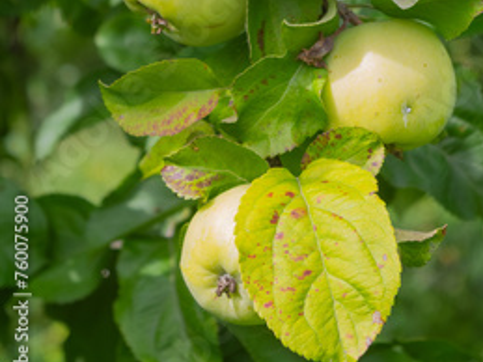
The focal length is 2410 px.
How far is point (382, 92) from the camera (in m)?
1.006
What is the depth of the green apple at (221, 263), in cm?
99.4
